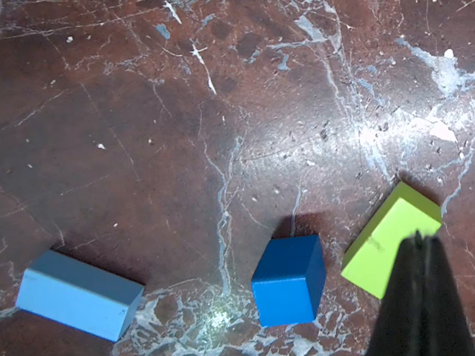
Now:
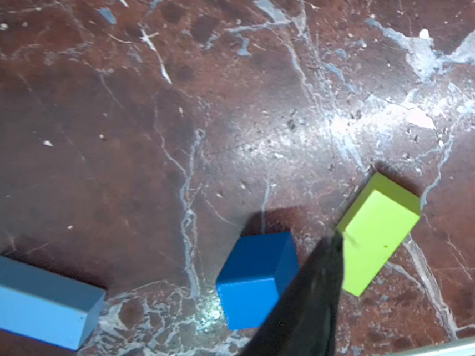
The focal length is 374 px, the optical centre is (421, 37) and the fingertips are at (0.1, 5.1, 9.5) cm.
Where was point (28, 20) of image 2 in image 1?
[91, 34]
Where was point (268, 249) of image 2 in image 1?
[298, 252]
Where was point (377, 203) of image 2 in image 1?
[401, 211]
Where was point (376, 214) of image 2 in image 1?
[399, 221]
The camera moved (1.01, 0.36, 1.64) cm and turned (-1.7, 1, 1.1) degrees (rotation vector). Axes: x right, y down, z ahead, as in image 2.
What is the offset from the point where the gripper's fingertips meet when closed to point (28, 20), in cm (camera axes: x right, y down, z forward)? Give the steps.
In image 1: (91, 34)
Lens distortion: small
Corrected for the turn = (91, 34) rotated by (1.7, -1, -1.1) degrees = (79, 29)
Parallax in x = 79 - 28 = 51 px
Pixels from centre = 79 - 421 = -342 px
Depth = (focal length × move right - pixels from centre × move ahead) / parallax = (374 × 1.01 - (-342) × 1.64) / 51 = (377.74 - (-560.88)) / 51 = 938.62 / 51 = 18.4 cm
Right of the camera = (x - centre x) × depth / focal length = (28 - 421) × 18.4 / 374 = -19.3 cm
Down from the camera = (y - centre y) × depth / focal length = (20 - 37) × 18.4 / 374 = -0.8 cm
Offset = (right, down, depth) - fingertips = (-19.3, -0.8, 18.4) - (0.1, 5.1, 9.5) = (-19.4, -5.9, 8.9) cm
Between the fingers? no
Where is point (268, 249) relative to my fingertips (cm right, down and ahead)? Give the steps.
In image 1: (298, 252)
Lens distortion: small
Corrected for the turn = (298, 252) rotated by (1.7, -1, -1.1) degrees = (297, 241)
Parallax in x = 297 - 268 = 29 px
Pixels from centre = 297 - 421 = -124 px
Depth = (focal length × move right - pixels from centre × move ahead) / parallax = (374 × 1.01 - (-124) × 1.64) / 29 = (377.74 - (-203.36)) / 29 = 581.1 / 29 = 20.0 cm
Right of the camera ≈ -8.2 cm
Down from the camera ≈ 10.6 cm
Offset = (right, down, depth) - fingertips = (-8.2, 10.6, 20.0) - (0.1, 5.1, 9.5) = (-8.3, 5.5, 10.5) cm
Between the fingers? no
